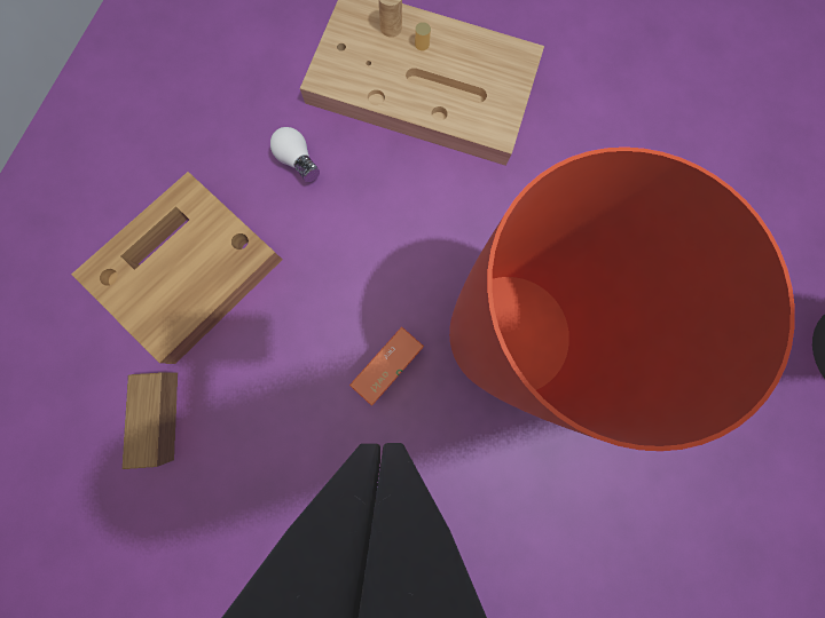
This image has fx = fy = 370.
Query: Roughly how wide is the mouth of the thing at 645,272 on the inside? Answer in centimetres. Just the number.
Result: 12
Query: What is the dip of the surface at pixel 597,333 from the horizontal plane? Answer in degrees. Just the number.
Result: 86
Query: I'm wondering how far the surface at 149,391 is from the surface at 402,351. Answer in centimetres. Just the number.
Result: 20
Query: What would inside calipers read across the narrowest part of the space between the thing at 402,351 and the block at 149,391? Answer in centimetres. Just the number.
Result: 15
